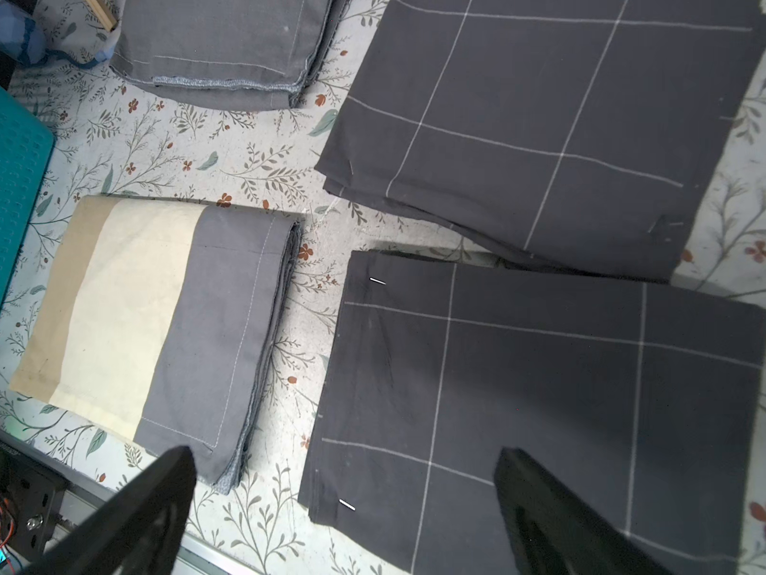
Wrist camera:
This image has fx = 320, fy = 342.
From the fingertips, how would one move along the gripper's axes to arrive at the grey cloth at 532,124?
0.122 meters right, 0.079 meters up, 0.176 meters forward

